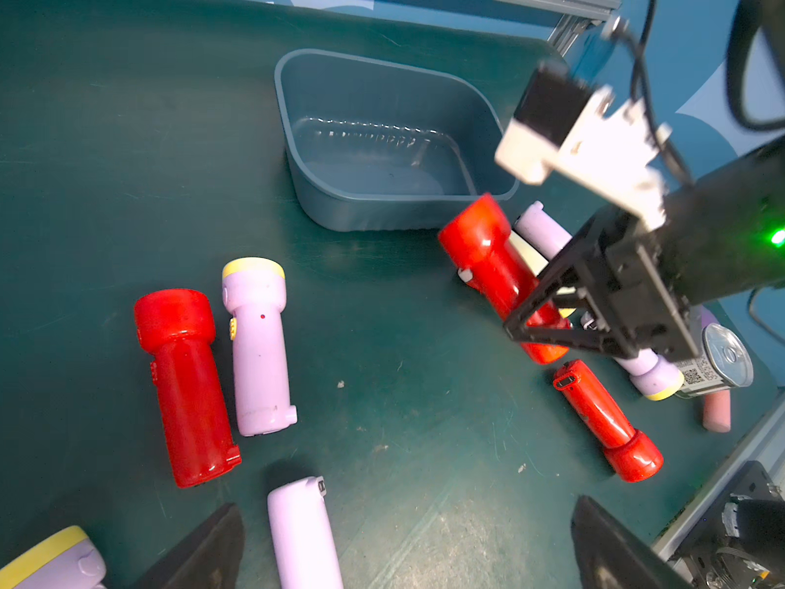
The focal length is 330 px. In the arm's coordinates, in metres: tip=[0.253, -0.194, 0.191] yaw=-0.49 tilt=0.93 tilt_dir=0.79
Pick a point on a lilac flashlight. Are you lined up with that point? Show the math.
Lilac flashlight: at (302, 530)
Spot straight below the gripper: (322, 473)
Gap right in the picture ≈ -0.014 m
Gap up in the picture ≈ -0.029 m
Picture right, in the arm's axes = (cos(yaw), sin(yaw)) = (cos(-0.49), sin(-0.49)) = (0.882, -0.471)
Picture up, in the arm's axes = (-sin(yaw), cos(yaw)) = (0.471, 0.882)
Move = gap right × picture right + gap up × picture up = -0.014 × (0.882, -0.471) + (-0.029) × (0.471, 0.882) = (-0.026, -0.019) m
Goal = tip + move = (0.253, -0.194) + (-0.026, -0.019) = (0.227, -0.213) m
Distance to move = √((-0.026)² + (-0.019)²) = 0.032 m
Lined up (within 0.02 m)? 0.032 ≥ 0.02, so no
